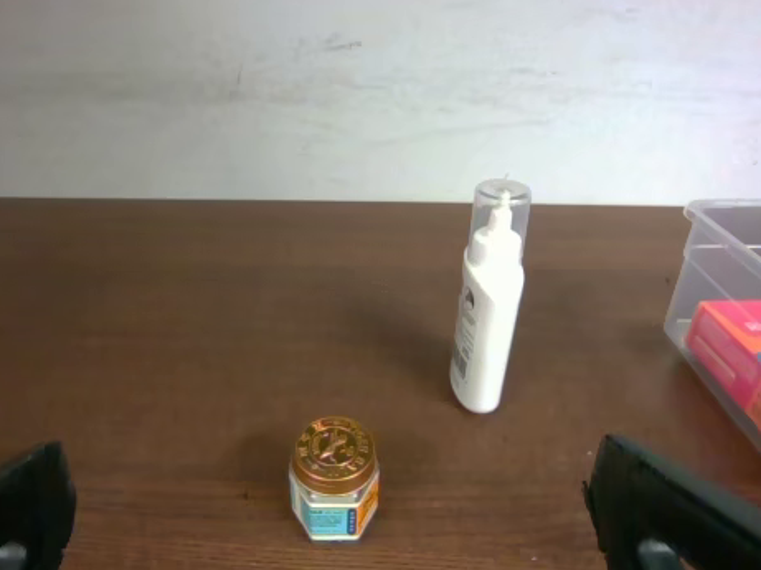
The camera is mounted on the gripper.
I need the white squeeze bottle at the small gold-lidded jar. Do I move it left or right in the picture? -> Left
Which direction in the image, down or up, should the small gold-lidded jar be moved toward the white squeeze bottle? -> Up
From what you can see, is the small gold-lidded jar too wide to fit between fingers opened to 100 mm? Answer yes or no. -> No
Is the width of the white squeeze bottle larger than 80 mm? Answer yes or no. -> No
